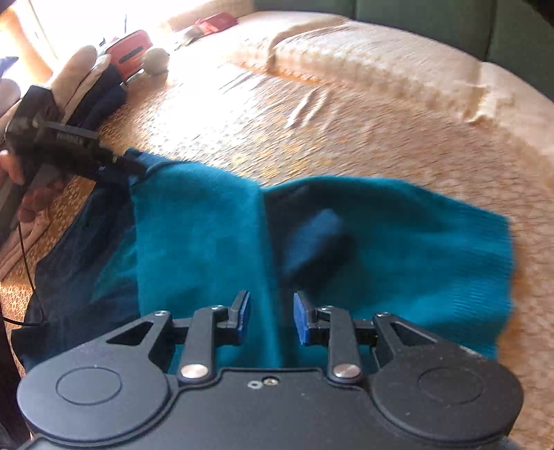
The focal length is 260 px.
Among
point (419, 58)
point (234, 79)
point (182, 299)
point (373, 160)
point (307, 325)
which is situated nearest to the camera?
point (307, 325)

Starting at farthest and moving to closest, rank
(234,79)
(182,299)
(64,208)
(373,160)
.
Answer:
(234,79)
(64,208)
(373,160)
(182,299)

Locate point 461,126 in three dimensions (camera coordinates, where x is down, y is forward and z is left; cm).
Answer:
(-17.3, 29.1, -28.9)

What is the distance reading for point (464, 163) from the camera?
25.6cm

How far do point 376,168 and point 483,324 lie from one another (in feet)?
0.658

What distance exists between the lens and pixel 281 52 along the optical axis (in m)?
0.646

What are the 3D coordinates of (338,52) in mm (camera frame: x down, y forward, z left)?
(-515, 557, -176)

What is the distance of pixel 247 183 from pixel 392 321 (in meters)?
0.192

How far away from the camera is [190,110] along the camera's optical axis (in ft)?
1.284

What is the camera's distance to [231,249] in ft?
0.707

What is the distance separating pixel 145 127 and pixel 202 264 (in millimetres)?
333

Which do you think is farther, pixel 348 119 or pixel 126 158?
pixel 348 119

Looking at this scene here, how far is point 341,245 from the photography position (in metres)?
0.207

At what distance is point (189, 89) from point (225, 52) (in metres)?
0.491

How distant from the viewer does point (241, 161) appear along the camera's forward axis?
303 mm

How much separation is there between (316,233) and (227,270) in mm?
80

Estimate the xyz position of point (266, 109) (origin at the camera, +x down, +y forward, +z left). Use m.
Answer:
(-0.196, 0.354, 0.012)

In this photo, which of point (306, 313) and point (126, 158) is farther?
point (126, 158)

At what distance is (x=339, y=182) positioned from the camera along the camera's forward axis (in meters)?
0.231

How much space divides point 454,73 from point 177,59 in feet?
2.650

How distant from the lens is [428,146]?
0.277 m

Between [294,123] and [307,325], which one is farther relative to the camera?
[294,123]

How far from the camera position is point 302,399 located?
0.157 ft
